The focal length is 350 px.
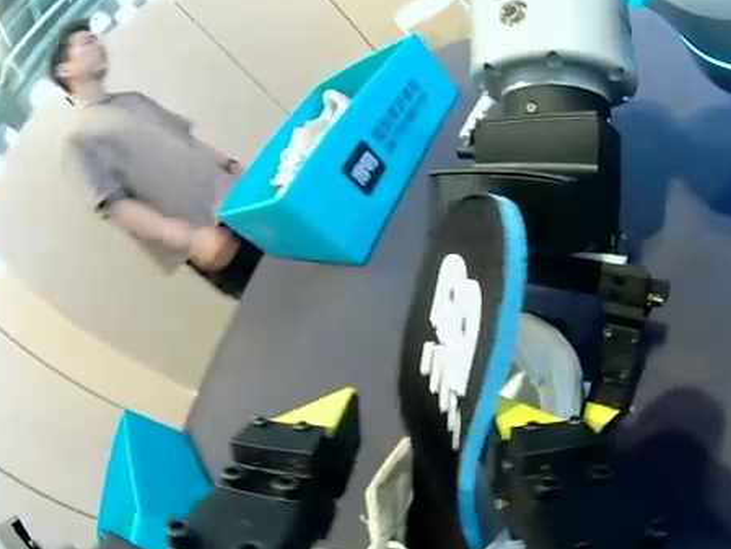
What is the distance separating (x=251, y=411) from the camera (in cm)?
45.0

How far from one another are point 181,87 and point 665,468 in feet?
6.665

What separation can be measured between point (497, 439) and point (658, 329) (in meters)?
0.184

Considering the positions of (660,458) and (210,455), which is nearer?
(660,458)

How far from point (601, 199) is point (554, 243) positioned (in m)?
0.036

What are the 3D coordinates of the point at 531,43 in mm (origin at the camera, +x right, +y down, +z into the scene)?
(69, -103, 114)

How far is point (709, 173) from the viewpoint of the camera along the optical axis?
0.177m

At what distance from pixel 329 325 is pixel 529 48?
37.1 cm

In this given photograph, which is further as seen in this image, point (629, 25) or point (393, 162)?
point (393, 162)

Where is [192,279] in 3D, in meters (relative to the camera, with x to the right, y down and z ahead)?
(-0.886, 0.032, 1.605)

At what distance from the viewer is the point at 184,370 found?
1628 millimetres

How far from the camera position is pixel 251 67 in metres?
1.637

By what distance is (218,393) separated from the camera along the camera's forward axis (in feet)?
1.789

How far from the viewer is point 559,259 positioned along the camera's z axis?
145 millimetres

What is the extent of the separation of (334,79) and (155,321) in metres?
1.464

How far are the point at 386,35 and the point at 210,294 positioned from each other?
1.997 metres

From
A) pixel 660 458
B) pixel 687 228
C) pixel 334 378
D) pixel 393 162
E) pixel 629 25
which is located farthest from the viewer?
pixel 393 162

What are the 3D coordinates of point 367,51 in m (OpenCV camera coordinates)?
(-0.044, -1.537, 2.034)

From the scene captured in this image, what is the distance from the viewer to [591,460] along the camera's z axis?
0.209ft

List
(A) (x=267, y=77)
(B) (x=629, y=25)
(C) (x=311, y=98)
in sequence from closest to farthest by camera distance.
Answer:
(B) (x=629, y=25) → (C) (x=311, y=98) → (A) (x=267, y=77)

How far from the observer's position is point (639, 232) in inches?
8.41

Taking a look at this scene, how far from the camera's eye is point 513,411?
9.3cm

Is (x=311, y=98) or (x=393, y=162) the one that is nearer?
(x=393, y=162)
